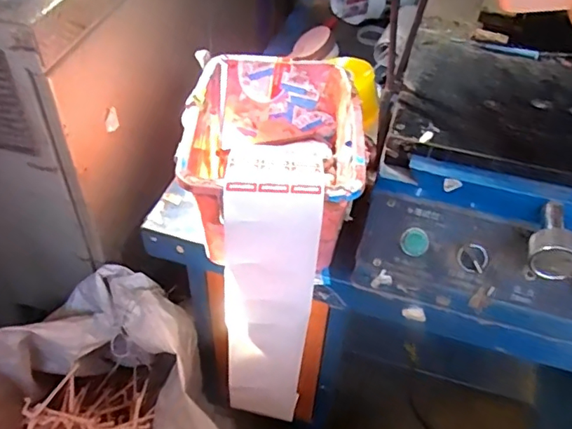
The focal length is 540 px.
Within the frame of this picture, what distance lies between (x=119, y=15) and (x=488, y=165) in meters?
0.455

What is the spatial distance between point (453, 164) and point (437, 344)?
0.539 meters

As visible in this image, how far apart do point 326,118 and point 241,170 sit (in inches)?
7.54

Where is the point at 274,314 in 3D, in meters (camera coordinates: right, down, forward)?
(-0.012, 0.107, 0.580)

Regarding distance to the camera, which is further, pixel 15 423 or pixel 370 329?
pixel 370 329

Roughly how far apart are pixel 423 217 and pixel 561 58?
0.256 meters

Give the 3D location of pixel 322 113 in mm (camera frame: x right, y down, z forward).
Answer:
(43, -122, 649)

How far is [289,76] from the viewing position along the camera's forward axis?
0.616 meters

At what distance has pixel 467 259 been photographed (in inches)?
20.42

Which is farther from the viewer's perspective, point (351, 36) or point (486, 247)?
point (351, 36)

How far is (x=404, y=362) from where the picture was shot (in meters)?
0.970

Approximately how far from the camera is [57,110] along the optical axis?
0.581 metres

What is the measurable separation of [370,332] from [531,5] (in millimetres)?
684

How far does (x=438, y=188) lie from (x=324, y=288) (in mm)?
169

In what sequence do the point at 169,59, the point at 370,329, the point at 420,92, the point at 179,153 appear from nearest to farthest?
the point at 179,153 → the point at 420,92 → the point at 169,59 → the point at 370,329

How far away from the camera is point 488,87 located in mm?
568

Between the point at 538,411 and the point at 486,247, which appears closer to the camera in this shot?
the point at 486,247

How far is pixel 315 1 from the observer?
0.887 m

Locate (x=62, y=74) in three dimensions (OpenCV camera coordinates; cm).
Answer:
(-23.7, -14.8, 57.3)

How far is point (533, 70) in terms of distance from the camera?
593 millimetres

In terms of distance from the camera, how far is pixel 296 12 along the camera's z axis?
874mm

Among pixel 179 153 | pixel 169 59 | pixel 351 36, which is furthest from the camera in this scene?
pixel 351 36

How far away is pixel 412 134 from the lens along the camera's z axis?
1.726 feet
